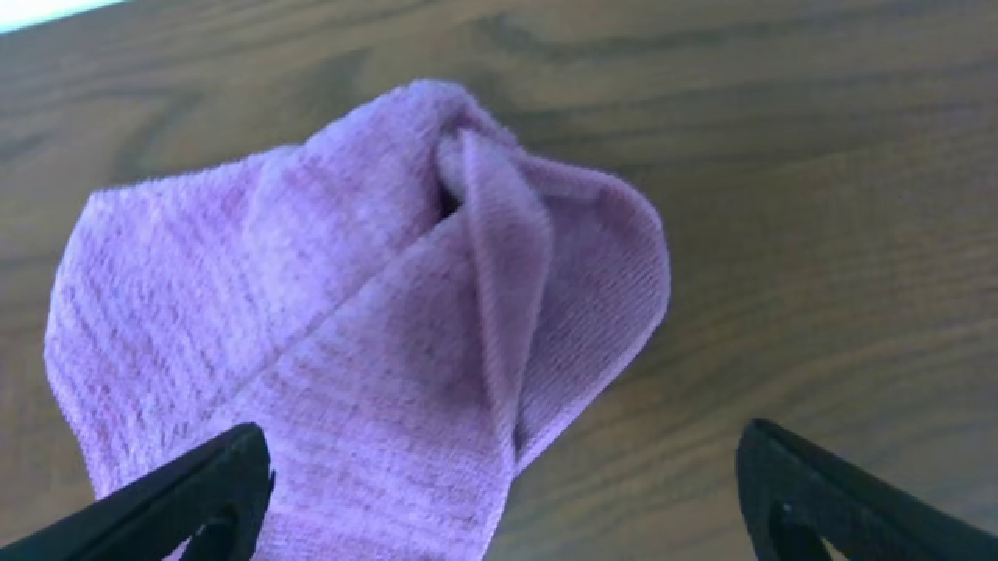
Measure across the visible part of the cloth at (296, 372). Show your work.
Physical size ≈ 22.0 cm
Endpoints: (82, 446), (665, 245)
Size in pixels = sqrt((665 - 82)^2 + (446 - 245)^2) = 617 px
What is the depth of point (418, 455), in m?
0.147
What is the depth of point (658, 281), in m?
0.165
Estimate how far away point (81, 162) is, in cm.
21.8
